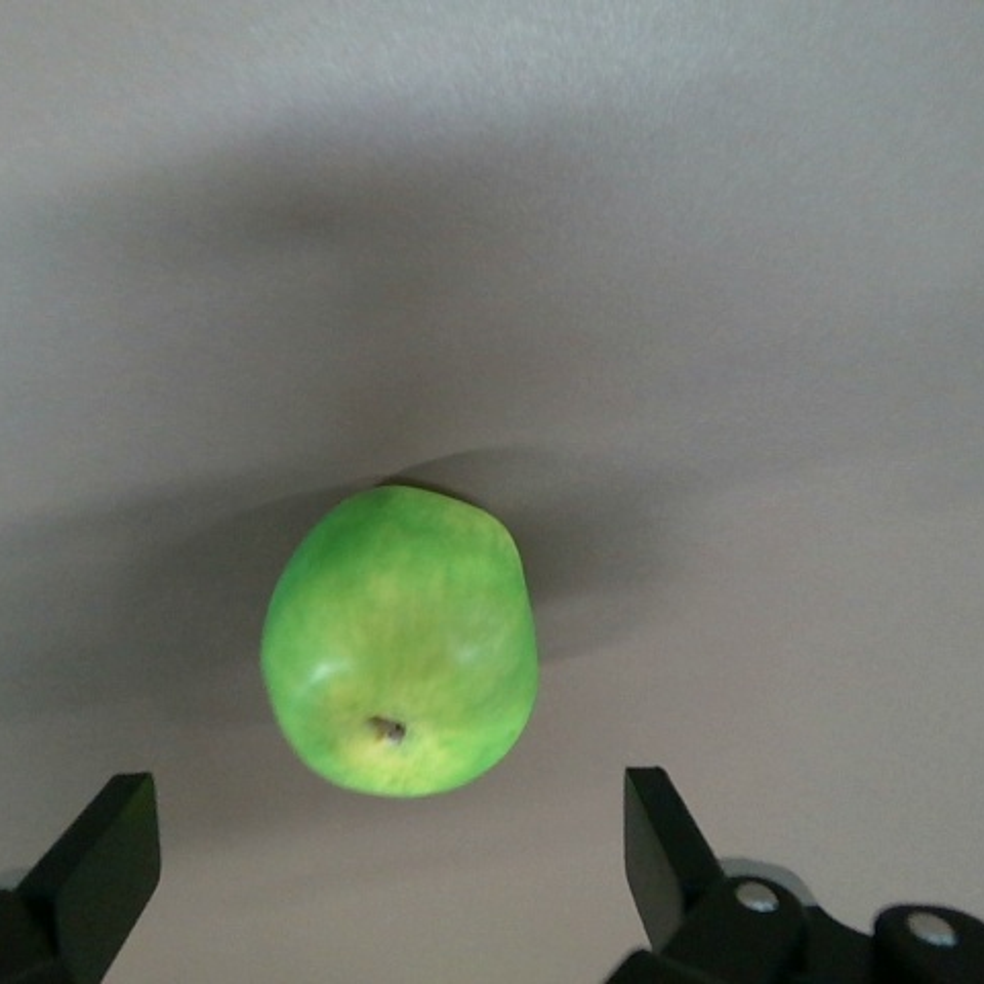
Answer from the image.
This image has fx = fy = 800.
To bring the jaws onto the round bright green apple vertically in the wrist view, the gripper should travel 1.3 centimetres up.
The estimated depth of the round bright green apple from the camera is 19.8 centimetres.
